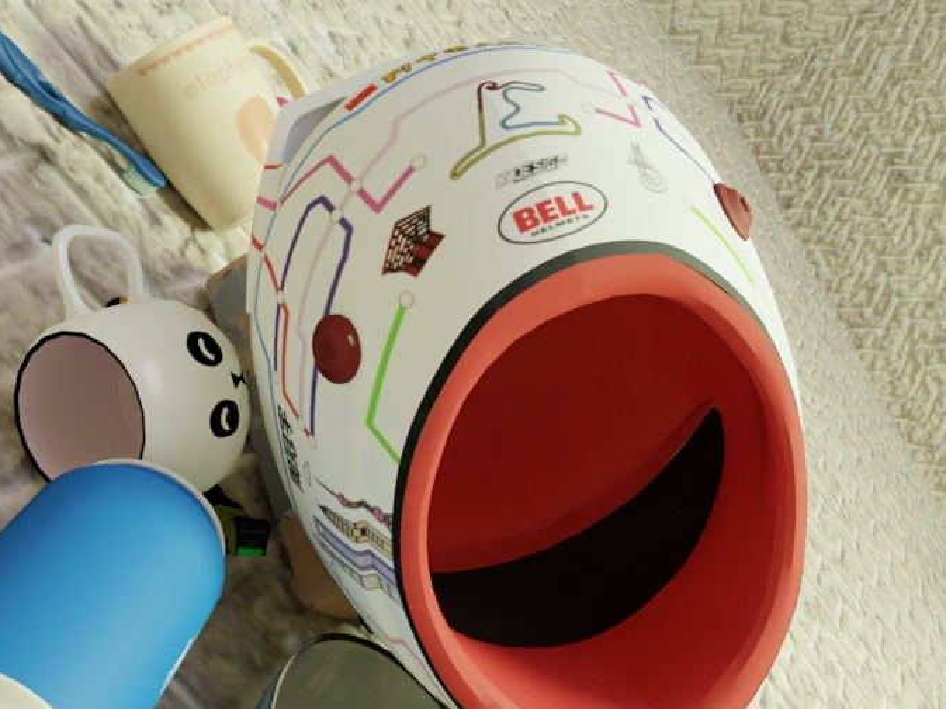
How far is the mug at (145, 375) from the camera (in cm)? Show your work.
Edges: (68, 225), (68, 471)
True size ≈ 10.5 cm
Size in pixels = 471 - 225 = 246 px
Focal length ≈ 1290 px
Distance from the camera = focal length · true size / size in pixels = 1290 · 10.5 / 246 = 55.1 cm
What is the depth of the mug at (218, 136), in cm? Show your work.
Edges: (141, 55), (250, 219)
True size ≈ 11.6 cm
Size in pixels = √((250 - 141)² + (219 - 55)²) = 197 px
Distance from the camera = focal length · true size / size in pixels = 1290 · 11.6 / 197 = 76.0 cm
